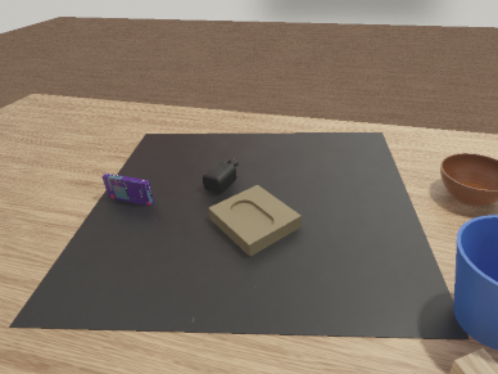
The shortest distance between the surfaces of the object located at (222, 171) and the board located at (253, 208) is 3.1 centimeters.
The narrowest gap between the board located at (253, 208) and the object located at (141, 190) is 8.6 centimeters.
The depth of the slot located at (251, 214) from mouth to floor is 0.5 centimeters.
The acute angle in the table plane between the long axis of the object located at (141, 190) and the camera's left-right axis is 21°.
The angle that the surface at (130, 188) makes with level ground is 89°.
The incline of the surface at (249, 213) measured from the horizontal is 0°.
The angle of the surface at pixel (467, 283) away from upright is 10°.
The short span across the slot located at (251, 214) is 3.1 centimeters.
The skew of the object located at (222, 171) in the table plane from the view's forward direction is 34°.
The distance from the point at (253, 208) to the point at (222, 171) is 7.8 centimeters.
